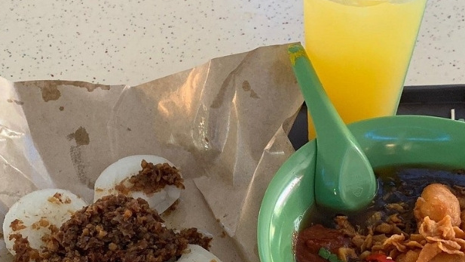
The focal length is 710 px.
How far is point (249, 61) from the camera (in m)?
0.494
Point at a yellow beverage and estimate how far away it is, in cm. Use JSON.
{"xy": [362, 41], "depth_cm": 44.8}
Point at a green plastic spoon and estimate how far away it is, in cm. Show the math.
Pixel: (332, 145)
Opposite edges: (296, 44), (355, 210)
Span in pixels = sqrt((355 - 296)^2 + (210 - 44)^2) = 176 px
Actual span ≈ 11.1 cm
Depth = focal length * actual span / span in pixels = 710 * 11.1 / 176 = 44.8 cm
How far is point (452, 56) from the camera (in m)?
0.603
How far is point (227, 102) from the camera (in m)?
0.501
